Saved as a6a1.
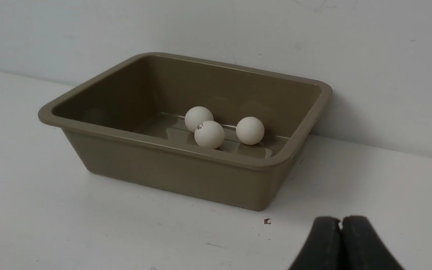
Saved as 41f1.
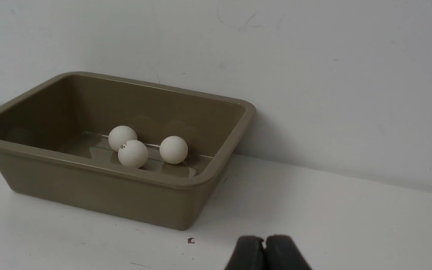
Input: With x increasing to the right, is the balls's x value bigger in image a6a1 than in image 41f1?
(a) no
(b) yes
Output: b
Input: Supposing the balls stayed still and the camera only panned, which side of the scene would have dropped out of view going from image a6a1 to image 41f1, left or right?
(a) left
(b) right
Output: a
